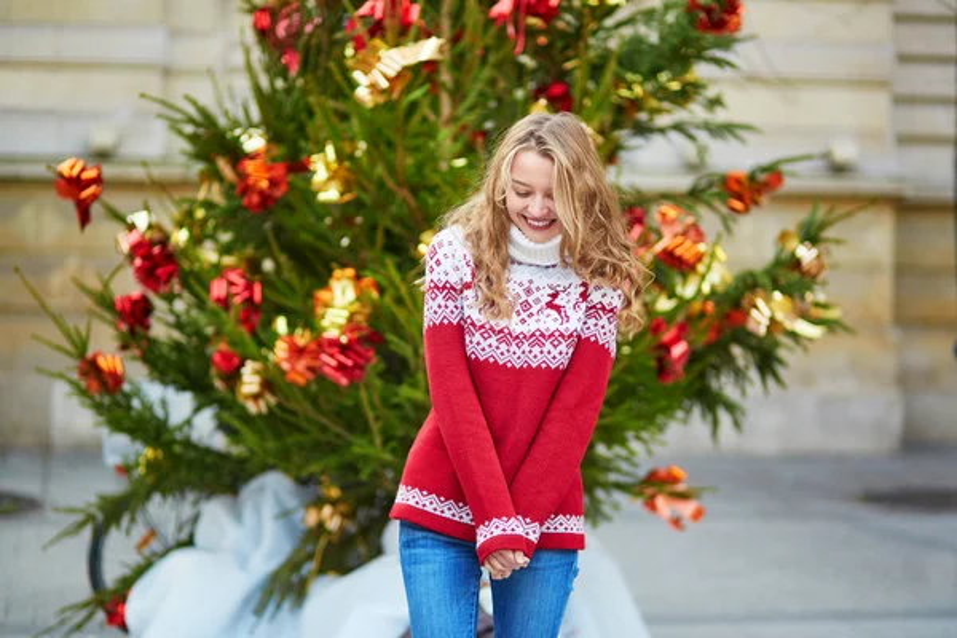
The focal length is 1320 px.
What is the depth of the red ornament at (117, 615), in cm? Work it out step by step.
Opposite edges: (114, 598), (117, 629)
True span: about 10.9 cm
Span in the image = sqrt((117 - 114)^2 + (629 - 598)^2) = 31 px
Distance from the camera = focal length * true span / span in the image = 1320 * 10.9 / 31 = 464.1 cm
